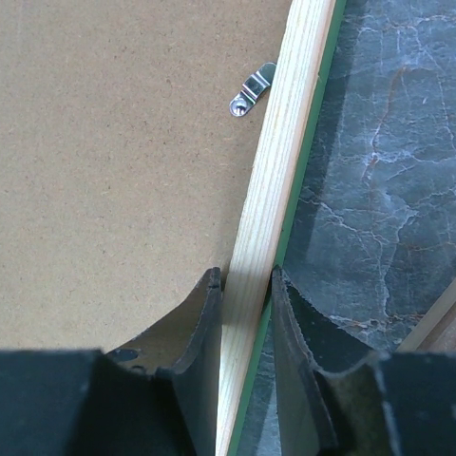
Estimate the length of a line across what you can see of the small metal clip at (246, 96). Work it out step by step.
Physical span ≈ 2.4 cm
Edges: (231, 114), (274, 64)
Apparent span = sqrt((274 - 231)^2 + (114 - 64)^2) = 66 px
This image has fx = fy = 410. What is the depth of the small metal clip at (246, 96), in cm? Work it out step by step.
Distance from the camera = focal length * physical span / apparent span = 410 * 2.4 / 66 = 14.9 cm
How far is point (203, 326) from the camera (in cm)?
9.1
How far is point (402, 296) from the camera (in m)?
0.15
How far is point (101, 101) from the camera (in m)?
0.17
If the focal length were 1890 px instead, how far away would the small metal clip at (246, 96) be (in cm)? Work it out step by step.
Distance from the camera = focal length * physical span / apparent span = 1890 * 2.4 / 66 = 68.7 cm
